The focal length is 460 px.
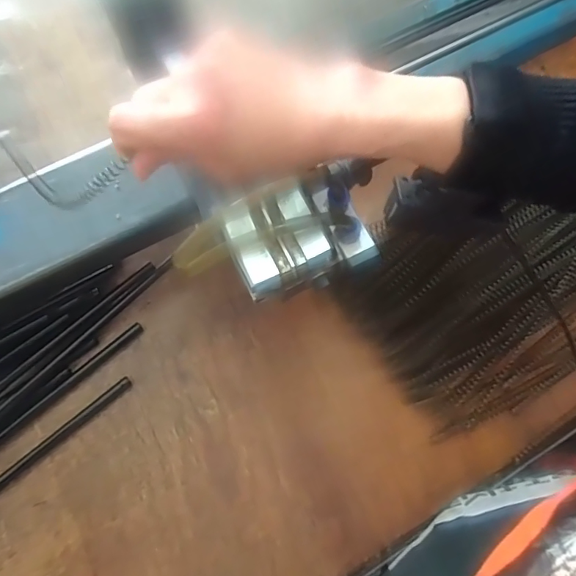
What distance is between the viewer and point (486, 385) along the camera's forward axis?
387 mm

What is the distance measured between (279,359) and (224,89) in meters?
0.238

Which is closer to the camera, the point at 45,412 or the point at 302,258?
the point at 302,258

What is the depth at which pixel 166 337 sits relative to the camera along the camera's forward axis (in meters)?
0.403

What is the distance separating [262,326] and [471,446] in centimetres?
19.9

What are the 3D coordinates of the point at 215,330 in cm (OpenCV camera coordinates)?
(-6.3, 3.6, 40.6)

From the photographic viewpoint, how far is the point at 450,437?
38.4 cm

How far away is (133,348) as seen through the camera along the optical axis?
401 millimetres

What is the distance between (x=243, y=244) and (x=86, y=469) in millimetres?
252

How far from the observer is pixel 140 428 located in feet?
1.276

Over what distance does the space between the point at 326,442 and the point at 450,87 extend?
28.8 cm

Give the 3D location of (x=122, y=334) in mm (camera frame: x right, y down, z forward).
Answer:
(-142, 38, 403)

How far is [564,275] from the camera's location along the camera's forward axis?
0.397 m

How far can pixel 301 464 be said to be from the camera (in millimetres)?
390

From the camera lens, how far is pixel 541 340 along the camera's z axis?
394 mm

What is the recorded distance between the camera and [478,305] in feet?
1.281

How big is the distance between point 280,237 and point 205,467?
0.223 m

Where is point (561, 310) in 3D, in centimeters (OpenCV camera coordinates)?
(23.7, 1.8, 39.6)

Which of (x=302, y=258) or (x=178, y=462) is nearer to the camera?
(x=302, y=258)

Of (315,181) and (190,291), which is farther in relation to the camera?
(190,291)

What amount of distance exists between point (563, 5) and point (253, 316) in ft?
1.250
